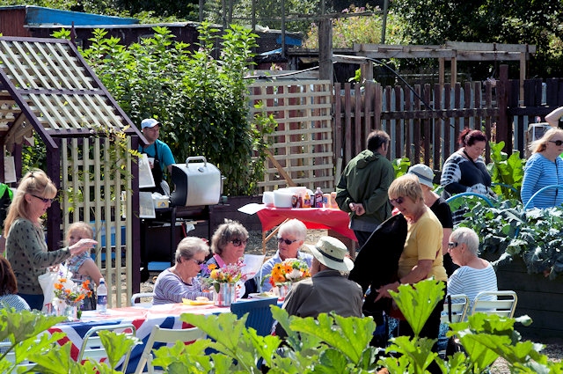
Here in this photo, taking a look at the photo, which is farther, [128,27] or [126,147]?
[128,27]

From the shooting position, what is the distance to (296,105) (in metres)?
26.3

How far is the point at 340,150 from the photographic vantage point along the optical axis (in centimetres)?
2675

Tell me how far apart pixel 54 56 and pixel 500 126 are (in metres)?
13.7

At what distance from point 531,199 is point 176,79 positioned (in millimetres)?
9017

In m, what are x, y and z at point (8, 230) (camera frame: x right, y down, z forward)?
(-1.58, 0.25, 11.05)

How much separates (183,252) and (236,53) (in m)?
12.9

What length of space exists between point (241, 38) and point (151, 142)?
19.6 feet

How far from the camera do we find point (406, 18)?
48.7m

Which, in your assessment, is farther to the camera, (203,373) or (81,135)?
(81,135)

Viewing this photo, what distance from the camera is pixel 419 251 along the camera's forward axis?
10430 mm

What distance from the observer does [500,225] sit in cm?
1437

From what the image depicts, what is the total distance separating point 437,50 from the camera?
1417 inches

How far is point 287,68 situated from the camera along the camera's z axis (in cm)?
4091

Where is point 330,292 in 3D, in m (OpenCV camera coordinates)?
(0.23, 0.50, 9.10)

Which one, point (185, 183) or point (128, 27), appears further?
point (128, 27)

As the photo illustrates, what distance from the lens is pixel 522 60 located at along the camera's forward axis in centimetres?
3816

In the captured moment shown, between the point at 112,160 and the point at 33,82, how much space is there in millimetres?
833

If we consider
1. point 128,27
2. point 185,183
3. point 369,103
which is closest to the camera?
point 185,183

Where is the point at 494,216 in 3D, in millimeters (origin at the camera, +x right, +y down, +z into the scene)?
(1628, 222, 14547)

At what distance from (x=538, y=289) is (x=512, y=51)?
26996mm

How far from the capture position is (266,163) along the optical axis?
25.9 metres

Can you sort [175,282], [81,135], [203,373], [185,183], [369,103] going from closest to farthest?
[203,373] → [175,282] → [81,135] → [185,183] → [369,103]
